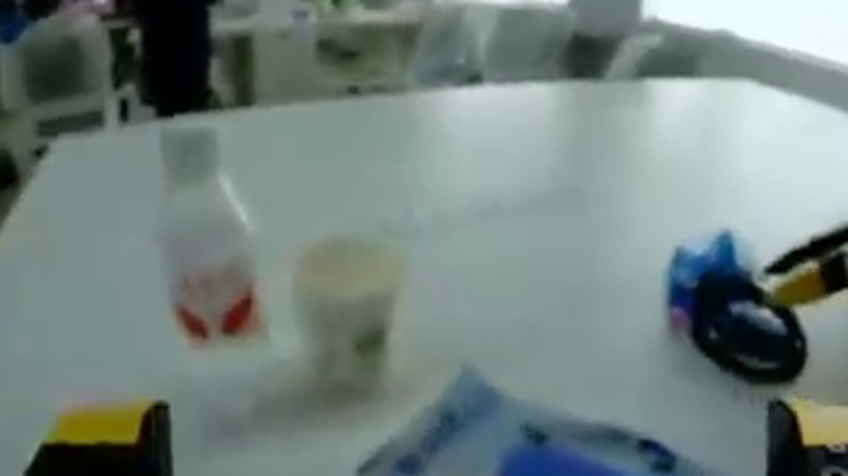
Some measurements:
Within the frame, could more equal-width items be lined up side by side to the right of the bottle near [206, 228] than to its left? yes
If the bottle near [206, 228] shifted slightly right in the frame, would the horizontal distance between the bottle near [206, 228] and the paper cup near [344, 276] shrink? yes
